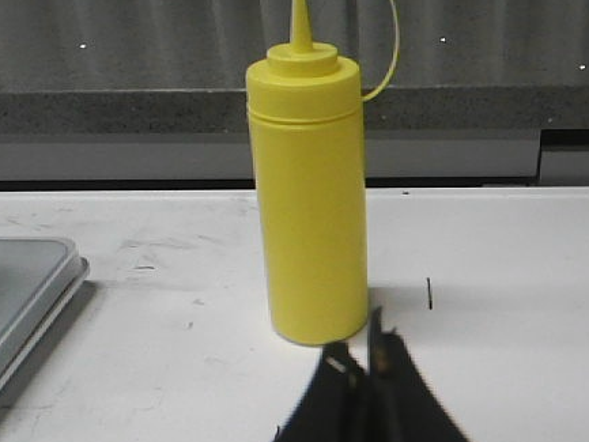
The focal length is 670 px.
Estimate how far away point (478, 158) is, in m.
0.586
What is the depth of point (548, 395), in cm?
36.0
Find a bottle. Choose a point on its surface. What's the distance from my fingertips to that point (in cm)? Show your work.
Where the fingertips would meet: pixel (369, 391), depth ~ 11.7 cm
Bottle: pixel (306, 87), depth ~ 32.8 cm
Ahead = object depth - fingertip depth = 32.8 - 11.7 = 21.1 cm
Right of the fingertips ~ -2.5 cm
Down from the fingertips ~ -9.1 cm
Total distance = sqrt(ahead**2 + right**2 + down**2) = sqrt(21.1**2 + (-2.5)**2 + (-9.1)**2) = 23.1 cm
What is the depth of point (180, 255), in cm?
50.4
